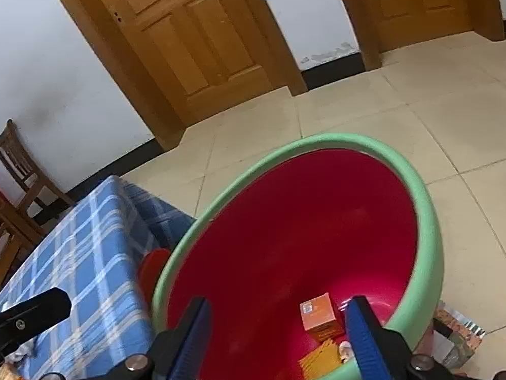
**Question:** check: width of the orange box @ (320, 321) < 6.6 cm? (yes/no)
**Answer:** Yes.

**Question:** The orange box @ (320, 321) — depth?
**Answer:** In camera coordinates, the orange box @ (320, 321) has a depth of 15.1 in.

